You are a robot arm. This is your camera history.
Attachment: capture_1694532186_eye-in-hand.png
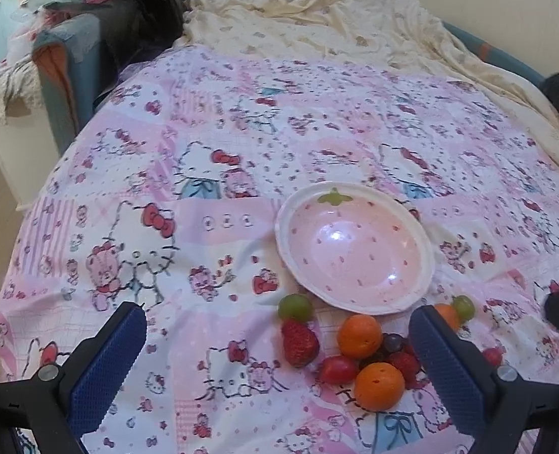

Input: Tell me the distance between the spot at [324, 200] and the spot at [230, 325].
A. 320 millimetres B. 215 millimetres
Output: B
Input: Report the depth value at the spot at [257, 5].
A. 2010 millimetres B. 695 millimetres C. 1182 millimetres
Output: C
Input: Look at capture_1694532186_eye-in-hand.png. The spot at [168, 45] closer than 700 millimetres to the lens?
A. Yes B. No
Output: B
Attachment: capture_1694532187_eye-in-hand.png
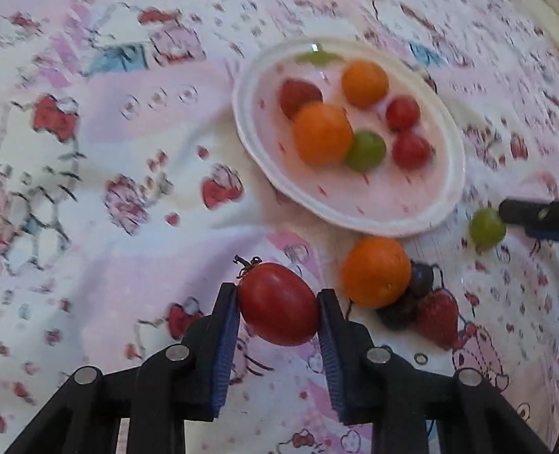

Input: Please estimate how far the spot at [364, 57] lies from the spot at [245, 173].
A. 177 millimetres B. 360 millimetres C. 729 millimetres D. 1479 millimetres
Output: A
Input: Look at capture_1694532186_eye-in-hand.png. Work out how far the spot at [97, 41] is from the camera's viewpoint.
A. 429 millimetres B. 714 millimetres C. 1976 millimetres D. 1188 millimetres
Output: A
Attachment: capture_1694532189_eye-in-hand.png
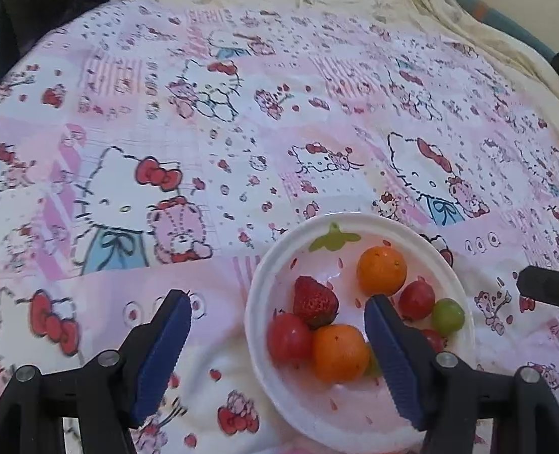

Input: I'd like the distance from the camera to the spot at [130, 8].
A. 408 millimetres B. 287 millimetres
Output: A
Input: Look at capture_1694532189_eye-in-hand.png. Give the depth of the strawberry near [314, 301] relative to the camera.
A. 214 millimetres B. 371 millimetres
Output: A
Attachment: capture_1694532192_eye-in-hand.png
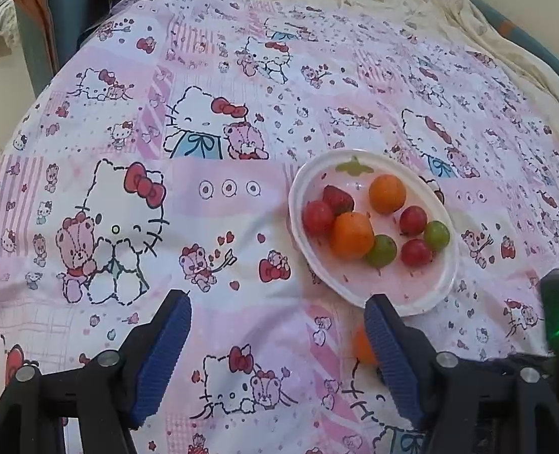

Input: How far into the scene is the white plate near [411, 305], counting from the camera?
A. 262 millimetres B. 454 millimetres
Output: A
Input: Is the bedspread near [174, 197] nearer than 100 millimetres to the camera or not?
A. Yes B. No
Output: B
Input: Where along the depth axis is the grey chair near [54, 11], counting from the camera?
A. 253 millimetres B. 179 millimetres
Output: A
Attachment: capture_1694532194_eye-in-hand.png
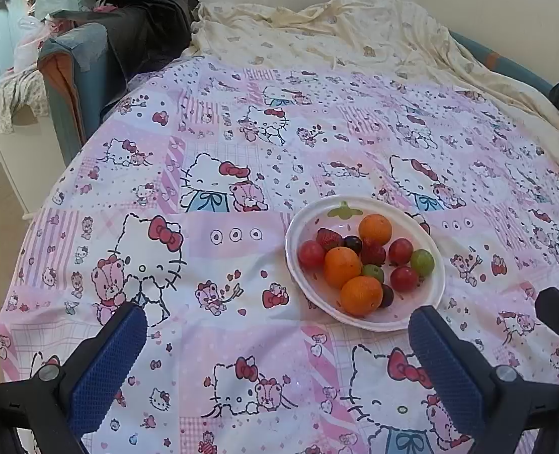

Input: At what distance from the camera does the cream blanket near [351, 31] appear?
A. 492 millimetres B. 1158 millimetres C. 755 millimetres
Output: B
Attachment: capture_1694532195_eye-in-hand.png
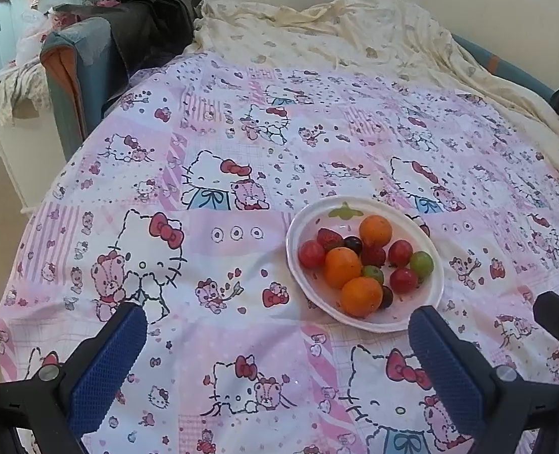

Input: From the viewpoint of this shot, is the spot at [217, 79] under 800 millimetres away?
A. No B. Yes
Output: B
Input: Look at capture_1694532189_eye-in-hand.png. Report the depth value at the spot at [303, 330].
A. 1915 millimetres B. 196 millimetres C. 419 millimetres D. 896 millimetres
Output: B
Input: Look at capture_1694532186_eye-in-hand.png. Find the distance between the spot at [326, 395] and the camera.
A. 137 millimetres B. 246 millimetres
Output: B
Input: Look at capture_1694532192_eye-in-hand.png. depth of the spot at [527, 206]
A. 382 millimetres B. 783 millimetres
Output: A
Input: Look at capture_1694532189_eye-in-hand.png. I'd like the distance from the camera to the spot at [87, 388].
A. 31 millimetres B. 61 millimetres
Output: B
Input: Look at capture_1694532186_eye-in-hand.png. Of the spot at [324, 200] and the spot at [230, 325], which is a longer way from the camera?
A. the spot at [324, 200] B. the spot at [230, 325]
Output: A
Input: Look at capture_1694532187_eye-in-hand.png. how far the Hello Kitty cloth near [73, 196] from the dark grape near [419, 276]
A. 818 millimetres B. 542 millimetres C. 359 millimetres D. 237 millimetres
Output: D
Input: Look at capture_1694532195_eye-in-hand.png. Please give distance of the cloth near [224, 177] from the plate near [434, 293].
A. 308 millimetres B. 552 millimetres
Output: A
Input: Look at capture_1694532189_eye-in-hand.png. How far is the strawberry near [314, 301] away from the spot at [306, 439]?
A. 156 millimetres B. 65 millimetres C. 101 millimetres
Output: C
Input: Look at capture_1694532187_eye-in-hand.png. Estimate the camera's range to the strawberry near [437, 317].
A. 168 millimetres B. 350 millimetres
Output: A
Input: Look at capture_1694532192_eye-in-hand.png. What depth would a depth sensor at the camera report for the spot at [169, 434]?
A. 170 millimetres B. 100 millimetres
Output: A
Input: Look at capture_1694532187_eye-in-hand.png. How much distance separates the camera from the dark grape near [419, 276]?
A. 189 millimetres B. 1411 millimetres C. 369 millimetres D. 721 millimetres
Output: A
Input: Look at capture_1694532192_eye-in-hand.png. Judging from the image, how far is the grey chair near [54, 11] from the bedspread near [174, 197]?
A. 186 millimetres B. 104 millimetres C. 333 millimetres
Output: C
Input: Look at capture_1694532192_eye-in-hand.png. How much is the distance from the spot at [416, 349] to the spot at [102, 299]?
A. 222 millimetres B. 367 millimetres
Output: A
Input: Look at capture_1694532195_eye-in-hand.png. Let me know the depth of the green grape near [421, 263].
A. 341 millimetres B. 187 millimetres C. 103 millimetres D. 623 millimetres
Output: A
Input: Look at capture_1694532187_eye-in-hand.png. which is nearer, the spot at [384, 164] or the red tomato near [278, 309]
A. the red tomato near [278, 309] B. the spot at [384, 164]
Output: A
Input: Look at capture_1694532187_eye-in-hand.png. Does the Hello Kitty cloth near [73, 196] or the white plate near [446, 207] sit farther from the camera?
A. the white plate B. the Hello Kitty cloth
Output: A
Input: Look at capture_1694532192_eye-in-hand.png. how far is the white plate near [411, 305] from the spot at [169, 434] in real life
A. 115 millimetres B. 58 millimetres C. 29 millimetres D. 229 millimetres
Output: D
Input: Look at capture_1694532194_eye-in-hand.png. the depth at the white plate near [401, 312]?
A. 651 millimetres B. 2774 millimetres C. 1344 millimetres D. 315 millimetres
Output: D
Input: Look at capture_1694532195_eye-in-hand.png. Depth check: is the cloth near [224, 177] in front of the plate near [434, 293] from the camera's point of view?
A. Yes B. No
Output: B
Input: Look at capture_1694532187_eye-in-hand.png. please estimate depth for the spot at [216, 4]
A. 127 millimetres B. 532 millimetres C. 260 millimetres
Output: C
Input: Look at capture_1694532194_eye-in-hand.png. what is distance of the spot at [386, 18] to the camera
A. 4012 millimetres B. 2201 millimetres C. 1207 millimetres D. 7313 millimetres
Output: C
